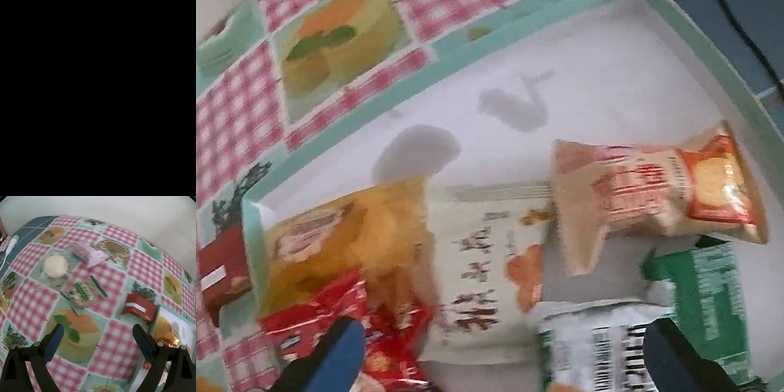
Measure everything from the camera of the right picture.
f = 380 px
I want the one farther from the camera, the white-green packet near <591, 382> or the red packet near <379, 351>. That would be the red packet.
